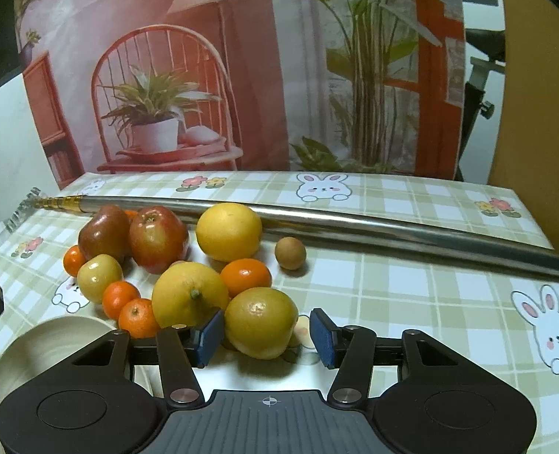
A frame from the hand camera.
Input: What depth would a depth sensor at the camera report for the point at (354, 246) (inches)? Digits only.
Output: 9.9
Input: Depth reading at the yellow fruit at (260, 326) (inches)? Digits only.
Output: 5.1
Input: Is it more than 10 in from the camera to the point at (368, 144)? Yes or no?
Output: Yes.
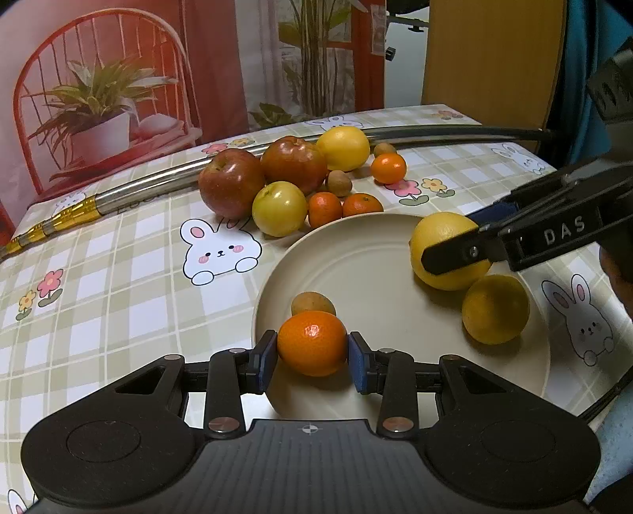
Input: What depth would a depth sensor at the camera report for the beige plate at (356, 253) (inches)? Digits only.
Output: 9.0
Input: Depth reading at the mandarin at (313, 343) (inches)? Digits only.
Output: 5.4
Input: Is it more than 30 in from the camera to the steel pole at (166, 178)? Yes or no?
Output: No.
